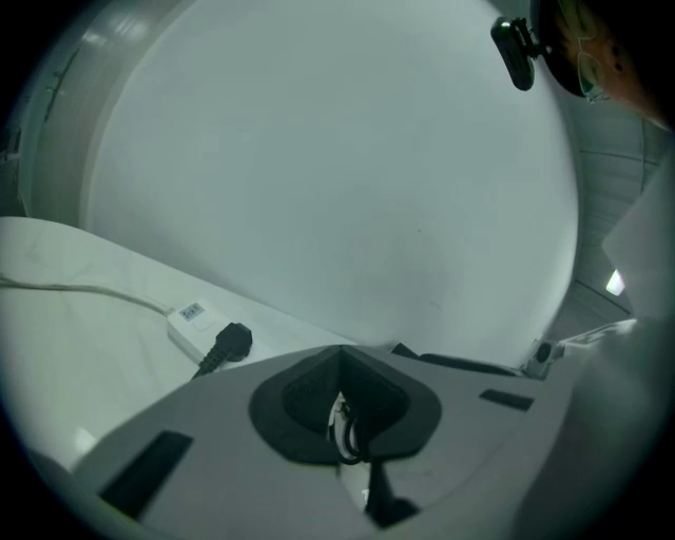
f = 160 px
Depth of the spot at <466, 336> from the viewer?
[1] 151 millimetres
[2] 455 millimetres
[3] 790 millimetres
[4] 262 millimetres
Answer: 4
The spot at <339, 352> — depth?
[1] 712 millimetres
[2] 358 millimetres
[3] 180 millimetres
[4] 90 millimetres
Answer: 4
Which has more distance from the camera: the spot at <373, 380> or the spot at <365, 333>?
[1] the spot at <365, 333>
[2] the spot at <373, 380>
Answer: 1
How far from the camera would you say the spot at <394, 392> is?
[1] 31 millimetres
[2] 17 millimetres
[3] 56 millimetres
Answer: 3
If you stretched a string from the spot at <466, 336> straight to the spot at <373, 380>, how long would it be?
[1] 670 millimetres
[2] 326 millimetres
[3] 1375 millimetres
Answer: 2
